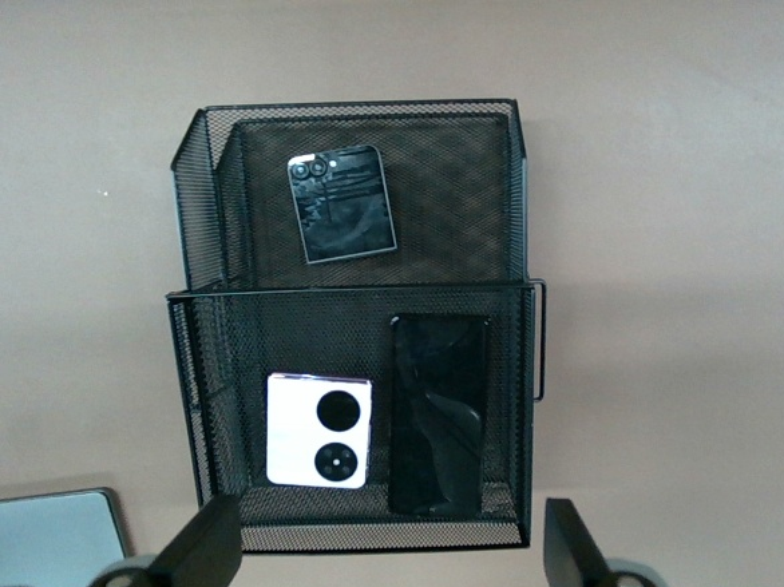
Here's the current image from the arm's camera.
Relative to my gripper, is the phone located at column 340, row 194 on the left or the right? It's left for the phone located at column 340, row 194.
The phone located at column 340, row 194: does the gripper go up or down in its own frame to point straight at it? It's up.
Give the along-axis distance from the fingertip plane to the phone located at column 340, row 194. The phone located at column 340, row 194: 25.4 centimeters.
